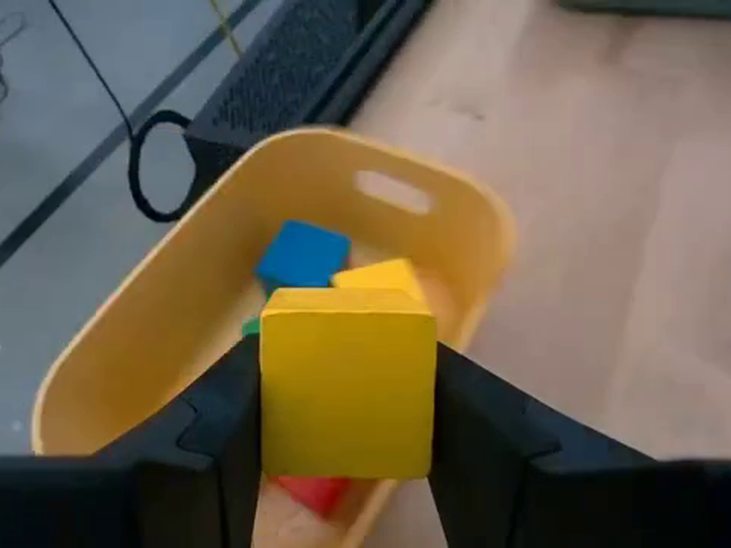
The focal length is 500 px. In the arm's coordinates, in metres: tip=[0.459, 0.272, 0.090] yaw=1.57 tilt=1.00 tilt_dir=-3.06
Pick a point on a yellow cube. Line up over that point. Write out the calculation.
Yellow cube: at (347, 385)
Spot straight below the gripper: (340, 364)
Gap right in the image ~ 0.002 m
Gap up in the image ~ -0.015 m
Image right, in the arm's axes = (cos(yaw), sin(yaw)) = (cos(1.57), sin(1.57)) = (0.001, 1.000)
Image up, in the arm's axes = (-sin(yaw), cos(yaw)) = (-1.000, 0.001)
Move = gap right * image right + gap up * image up = 0.002 * (0.001, 1.000) + (-0.015) * (-1.000, 0.001) = (0.015, 0.002) m
New position = tip + move = (0.459, 0.272) + (0.015, 0.002) = (0.474, 0.274) m
Distance to move = sqrt(0.015**2 + 0.002**2) = 0.015 m
Lined up already (within 0.02 m)? 0.015 < 0.02, so yes
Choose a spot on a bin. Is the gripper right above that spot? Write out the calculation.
Bin: at (306, 198)
Spot straight below the gripper: (340, 364)
Gap right in the image ~ -0.011 m
Gap up in the image ~ 0.102 m
Image right, in the arm's axes = (cos(yaw), sin(yaw)) = (cos(1.57), sin(1.57)) = (0.001, 1.000)
Image up, in the arm's axes = (-sin(yaw), cos(yaw)) = (-1.000, 0.001)
Move = gap right * image right + gap up * image up = -0.011 * (0.001, 1.000) + 0.102 * (-1.000, 0.001) = (-0.102, -0.011) m
New position = tip + move = (0.459, 0.272) + (-0.102, -0.011) = (0.357, 0.261) m
Distance to move = sqrt((-0.102)**2 + (-0.011)**2) = 0.103 m
Lined up (within 0.02 m)? 0.103 >= 0.02, so no
